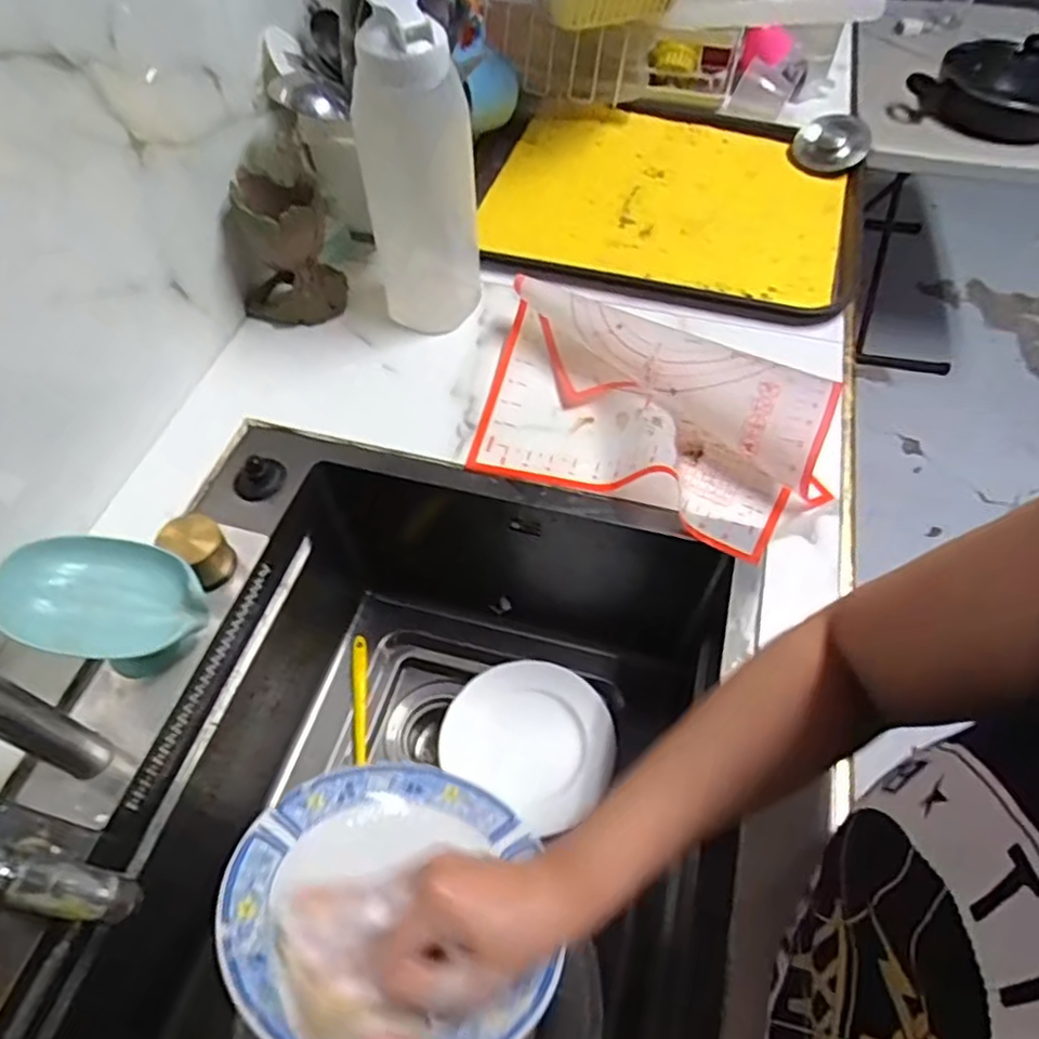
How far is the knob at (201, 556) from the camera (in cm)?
52.9
